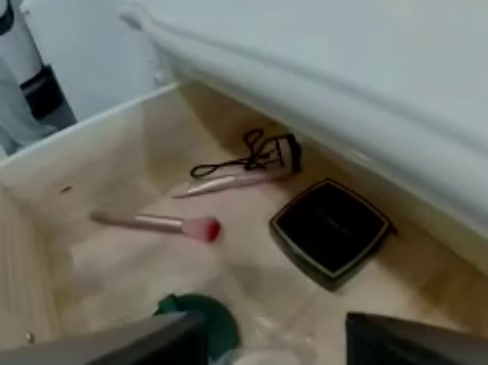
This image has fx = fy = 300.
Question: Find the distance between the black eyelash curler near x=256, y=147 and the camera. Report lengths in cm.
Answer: 27.7 cm.

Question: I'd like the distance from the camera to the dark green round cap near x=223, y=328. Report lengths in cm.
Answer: 16.4 cm.

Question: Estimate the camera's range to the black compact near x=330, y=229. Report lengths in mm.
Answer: 196 mm.

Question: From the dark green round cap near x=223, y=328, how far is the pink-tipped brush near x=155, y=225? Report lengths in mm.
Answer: 96 mm.

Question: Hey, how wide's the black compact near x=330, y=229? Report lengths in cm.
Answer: 6.5 cm.

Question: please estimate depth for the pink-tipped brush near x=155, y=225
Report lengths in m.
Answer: 0.220 m.

